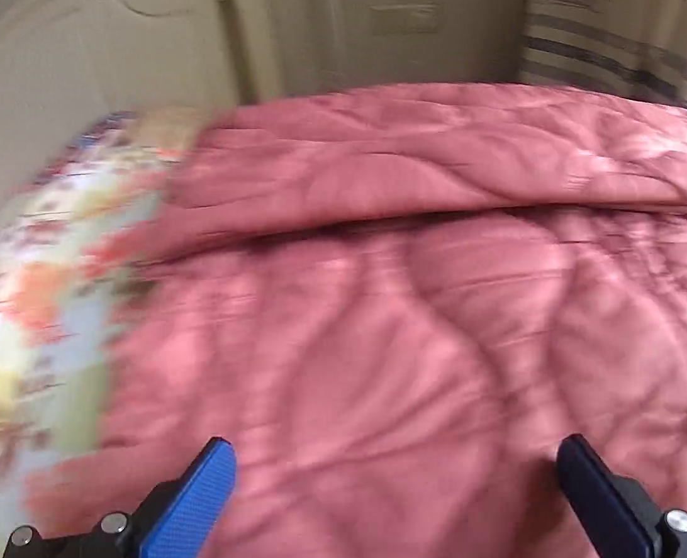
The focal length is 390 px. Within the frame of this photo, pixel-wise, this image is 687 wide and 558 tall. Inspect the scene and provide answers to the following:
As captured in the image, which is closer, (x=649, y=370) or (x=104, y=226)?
(x=649, y=370)

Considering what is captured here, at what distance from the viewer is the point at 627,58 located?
538 mm

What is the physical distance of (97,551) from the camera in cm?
5.1

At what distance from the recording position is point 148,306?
6.73 inches

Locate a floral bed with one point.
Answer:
[8, 359]

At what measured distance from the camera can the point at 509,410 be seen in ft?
0.359

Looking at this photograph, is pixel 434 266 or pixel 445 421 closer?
pixel 445 421

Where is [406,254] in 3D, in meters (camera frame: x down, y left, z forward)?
(-0.011, -0.027, 0.167)

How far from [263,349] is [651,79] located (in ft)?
2.720

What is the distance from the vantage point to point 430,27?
0.919 metres

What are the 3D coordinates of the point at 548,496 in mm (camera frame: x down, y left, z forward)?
(62, -58, 86)

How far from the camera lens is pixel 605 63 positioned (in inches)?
24.06

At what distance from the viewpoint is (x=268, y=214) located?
0.575 feet

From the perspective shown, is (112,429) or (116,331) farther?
(116,331)

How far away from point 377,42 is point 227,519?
1135mm

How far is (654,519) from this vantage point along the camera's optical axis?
4.8 cm

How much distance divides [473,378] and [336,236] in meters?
0.094

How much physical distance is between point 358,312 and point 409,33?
107.7cm
